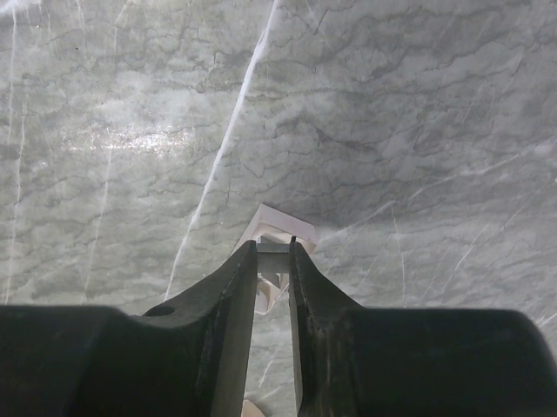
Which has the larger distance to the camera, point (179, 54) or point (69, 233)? It's point (69, 233).
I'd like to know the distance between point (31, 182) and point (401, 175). It's about 16.3 cm.
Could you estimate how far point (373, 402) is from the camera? It's roughly 2.9 cm from the lens.
